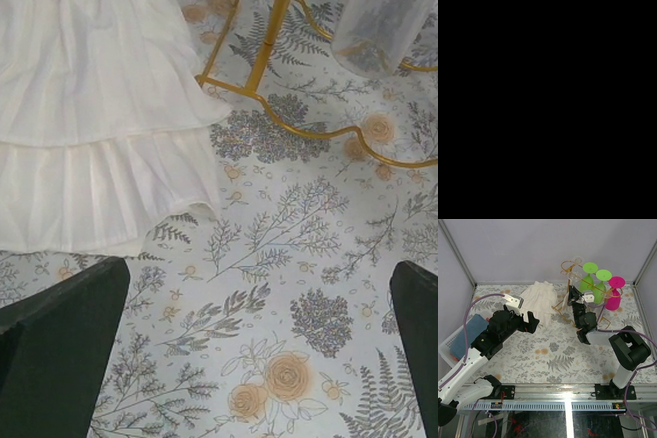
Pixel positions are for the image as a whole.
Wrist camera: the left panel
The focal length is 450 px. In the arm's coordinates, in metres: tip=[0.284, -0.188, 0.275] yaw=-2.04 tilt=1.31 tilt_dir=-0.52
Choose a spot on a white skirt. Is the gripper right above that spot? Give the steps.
White skirt: pixel (54, 150)
Spot straight below the gripper: (200, 362)
Gap right in the picture ~ -0.139 m
Gap up in the picture ~ 0.170 m
Picture right, in the arm's axes = (cos(yaw), sin(yaw)) = (cos(-2.04), sin(-2.04)) = (-0.452, -0.892)
Picture up, in the arm's axes = (-sin(yaw), cos(yaw)) = (0.892, -0.452)
Move = gap right * picture right + gap up * picture up = -0.139 * (-0.452, -0.892) + 0.170 * (0.892, -0.452) = (0.214, 0.047) m
Goal = tip + move = (0.284, -0.188) + (0.214, 0.047) = (0.498, -0.141) m
Length of the move = sqrt(0.214**2 + 0.047**2) = 0.219 m
Lined up (within 0.02 m)? 0.219 >= 0.02, so no
